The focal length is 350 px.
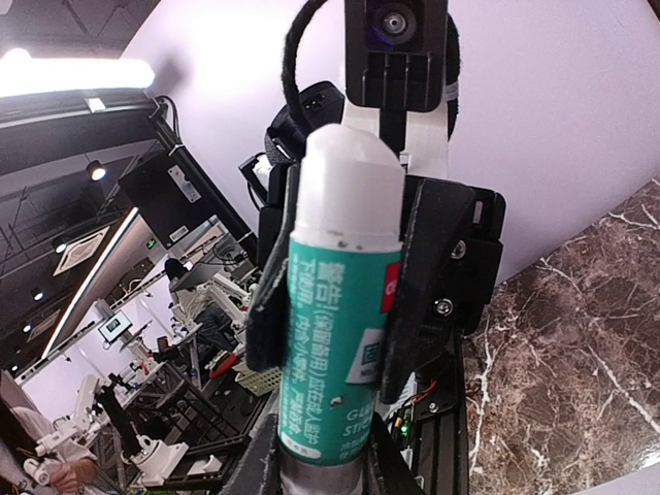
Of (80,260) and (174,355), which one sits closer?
(174,355)

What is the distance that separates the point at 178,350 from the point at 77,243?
2.080m

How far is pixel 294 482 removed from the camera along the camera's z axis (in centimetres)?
7.5

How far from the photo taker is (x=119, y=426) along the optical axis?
0.761m

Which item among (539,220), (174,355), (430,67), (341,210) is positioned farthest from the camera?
(174,355)

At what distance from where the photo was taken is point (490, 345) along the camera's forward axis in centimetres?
48.4

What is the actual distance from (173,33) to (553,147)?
80.5 cm

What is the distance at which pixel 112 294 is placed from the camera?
429.0 centimetres

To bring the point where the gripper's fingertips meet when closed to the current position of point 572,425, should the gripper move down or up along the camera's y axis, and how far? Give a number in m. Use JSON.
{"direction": "down", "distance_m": 0.132}

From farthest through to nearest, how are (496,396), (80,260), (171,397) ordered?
(80,260) > (171,397) > (496,396)

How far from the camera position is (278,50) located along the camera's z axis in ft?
1.961

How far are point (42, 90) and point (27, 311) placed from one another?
15.428 ft

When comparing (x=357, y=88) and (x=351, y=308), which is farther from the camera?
(x=357, y=88)

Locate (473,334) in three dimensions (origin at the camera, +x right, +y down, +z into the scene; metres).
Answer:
(0.254, 0.143, 0.538)

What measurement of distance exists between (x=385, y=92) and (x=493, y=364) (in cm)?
45.5

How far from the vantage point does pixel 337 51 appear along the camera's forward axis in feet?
1.873

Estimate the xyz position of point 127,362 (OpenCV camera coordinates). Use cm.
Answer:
(-190.7, 112.8, 301.5)

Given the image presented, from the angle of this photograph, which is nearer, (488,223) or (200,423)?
(488,223)

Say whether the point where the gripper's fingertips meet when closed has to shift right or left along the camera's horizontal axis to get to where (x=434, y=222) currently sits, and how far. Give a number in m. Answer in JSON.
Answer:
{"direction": "right", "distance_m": 0.031}

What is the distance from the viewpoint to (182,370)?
328.4 centimetres

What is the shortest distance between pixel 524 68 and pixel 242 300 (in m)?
1.170

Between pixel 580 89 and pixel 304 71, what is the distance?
0.516 meters

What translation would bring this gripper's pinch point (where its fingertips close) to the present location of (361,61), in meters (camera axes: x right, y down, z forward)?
(0.014, -0.118, 0.019)

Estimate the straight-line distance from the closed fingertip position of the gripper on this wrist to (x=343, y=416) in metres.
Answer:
0.029

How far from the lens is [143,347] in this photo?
3.046 metres

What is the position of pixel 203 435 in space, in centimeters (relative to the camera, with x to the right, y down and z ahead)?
(-99.6, 159.7, 261.7)

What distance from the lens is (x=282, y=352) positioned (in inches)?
2.91
